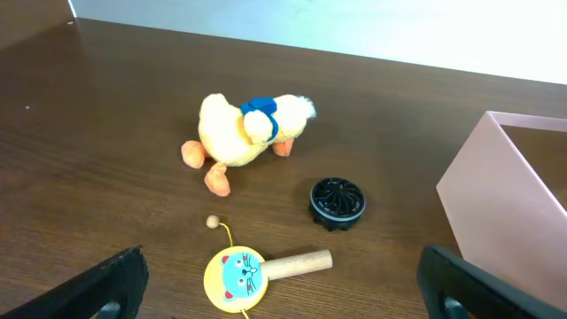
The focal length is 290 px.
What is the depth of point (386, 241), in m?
0.266
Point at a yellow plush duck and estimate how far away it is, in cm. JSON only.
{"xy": [239, 131], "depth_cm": 28.0}
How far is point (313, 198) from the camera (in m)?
0.270
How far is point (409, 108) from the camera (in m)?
0.443
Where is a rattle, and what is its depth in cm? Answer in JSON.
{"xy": [239, 273], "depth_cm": 22.1}
